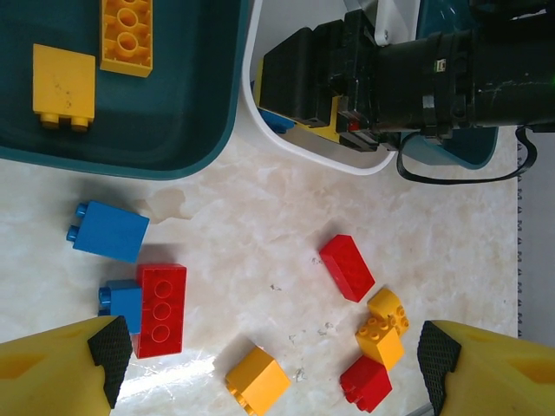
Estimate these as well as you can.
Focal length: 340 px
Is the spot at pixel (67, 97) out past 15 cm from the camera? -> yep
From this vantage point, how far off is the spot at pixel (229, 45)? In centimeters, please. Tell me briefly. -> The spot at pixel (229, 45) appears at a camera distance of 23.4 cm.
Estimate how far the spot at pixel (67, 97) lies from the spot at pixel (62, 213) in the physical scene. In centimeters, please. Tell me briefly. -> Straight-line distance, the spot at pixel (62, 213) to the spot at pixel (67, 97): 7.8 cm.
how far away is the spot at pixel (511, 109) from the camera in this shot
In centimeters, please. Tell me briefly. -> The spot at pixel (511, 109) appears at a camera distance of 17.7 cm.
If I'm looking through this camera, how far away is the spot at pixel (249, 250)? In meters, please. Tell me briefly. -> The depth of the spot at pixel (249, 250) is 0.307 m.
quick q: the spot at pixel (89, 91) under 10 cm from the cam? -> nope
